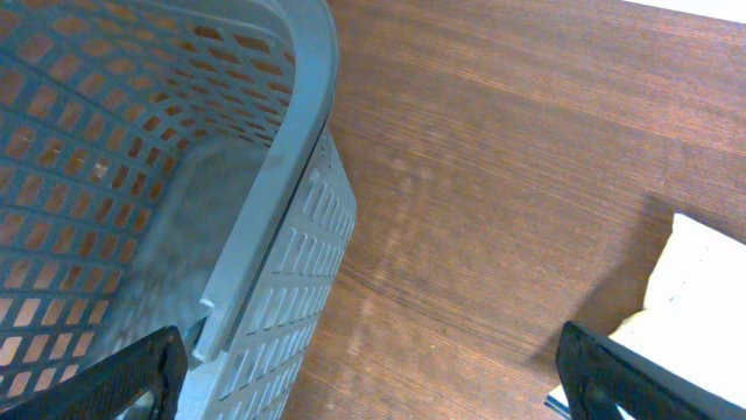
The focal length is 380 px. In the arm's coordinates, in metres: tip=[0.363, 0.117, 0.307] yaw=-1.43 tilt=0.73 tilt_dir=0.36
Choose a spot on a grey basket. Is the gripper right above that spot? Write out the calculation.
Grey basket: pixel (180, 210)
Spot straight below the gripper: (429, 316)
Offset right in the picture ≈ -0.283 m
Offset up in the picture ≈ 0.116 m
Picture right, in the arm's axes = (cos(yaw), sin(yaw)) = (cos(-1.43), sin(-1.43)) = (0.140, -0.990)
Picture up, in the arm's axes = (-sin(yaw), cos(yaw)) = (0.990, 0.140)
Move = offset right * picture right + offset up * picture up = -0.283 * (0.140, -0.990) + 0.116 * (0.990, 0.140) = (0.075, 0.296) m
Target = tip + move = (0.363, 0.117) + (0.075, 0.296) = (0.438, 0.413) m
Length of the move = sqrt(0.075^2 + 0.296^2) = 0.305 m
Lined up (within 0.02 m)? 0.305 >= 0.02, so no
